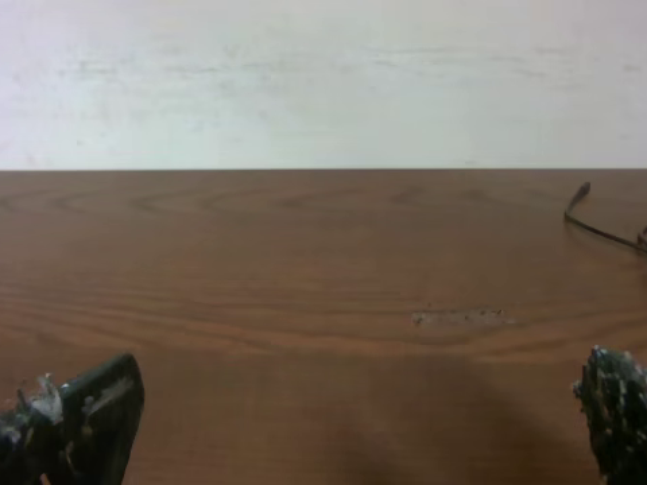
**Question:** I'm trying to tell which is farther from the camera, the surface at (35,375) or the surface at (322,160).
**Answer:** surface at (322,160)

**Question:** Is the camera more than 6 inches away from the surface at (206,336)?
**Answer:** yes

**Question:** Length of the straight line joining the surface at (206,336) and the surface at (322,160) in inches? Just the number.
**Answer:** 13.3

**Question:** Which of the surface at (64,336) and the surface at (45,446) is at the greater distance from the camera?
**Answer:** surface at (64,336)

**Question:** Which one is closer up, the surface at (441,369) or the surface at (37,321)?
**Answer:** surface at (441,369)

